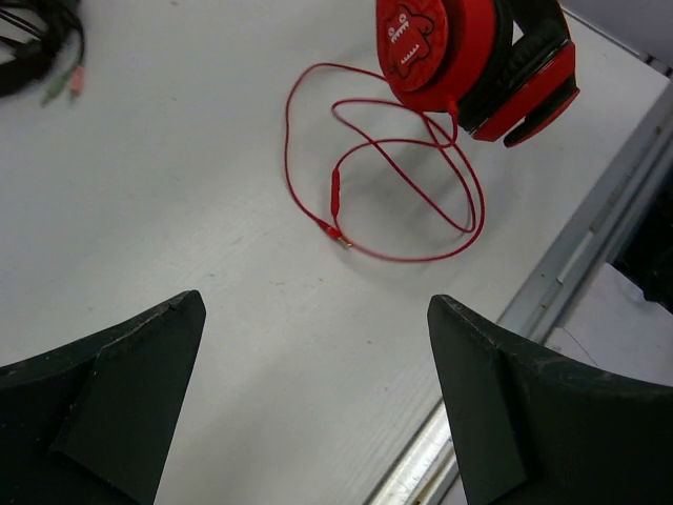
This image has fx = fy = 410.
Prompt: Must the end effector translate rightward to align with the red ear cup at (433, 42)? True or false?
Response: True.

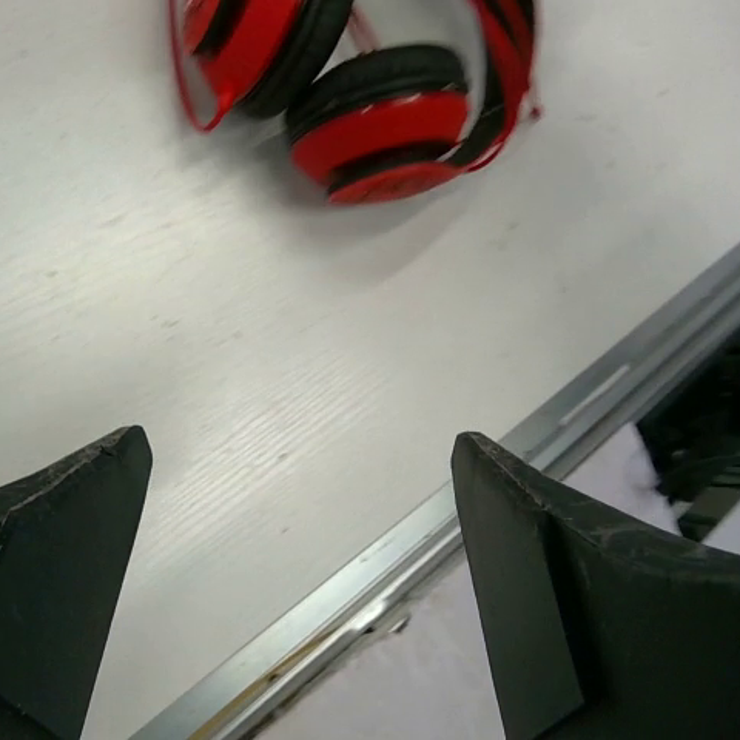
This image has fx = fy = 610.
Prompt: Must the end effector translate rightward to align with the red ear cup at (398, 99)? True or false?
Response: True.

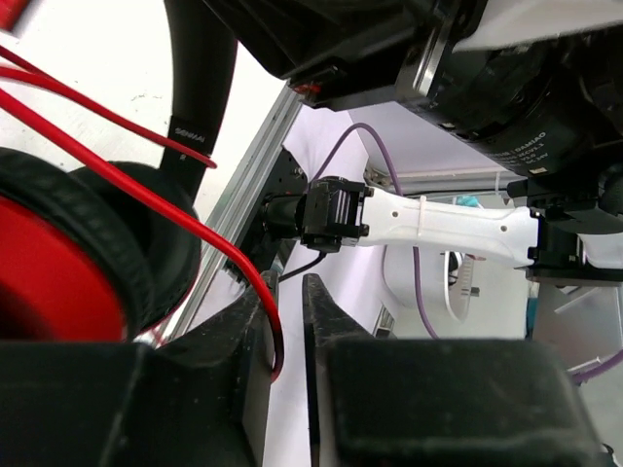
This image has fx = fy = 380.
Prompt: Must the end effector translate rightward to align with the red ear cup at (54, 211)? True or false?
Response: False.

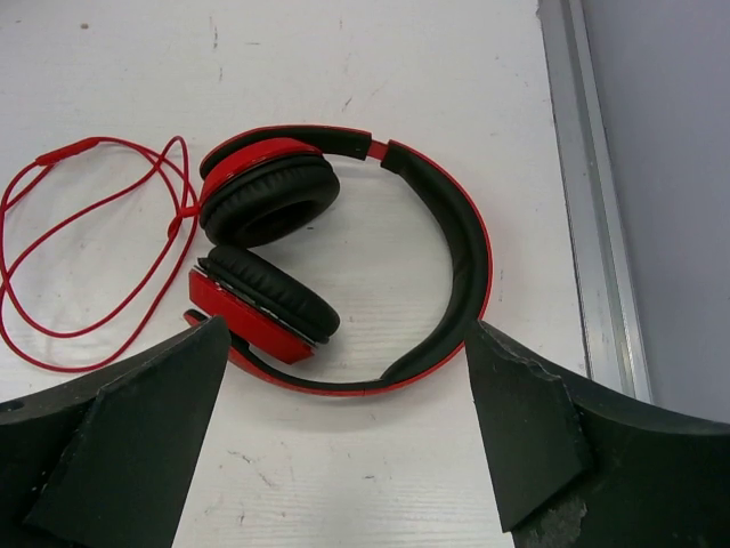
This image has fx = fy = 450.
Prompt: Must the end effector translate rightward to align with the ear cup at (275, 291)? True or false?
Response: False.

